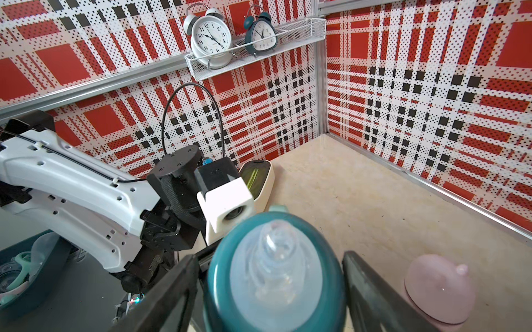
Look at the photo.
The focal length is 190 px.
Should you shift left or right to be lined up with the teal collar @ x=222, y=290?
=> left
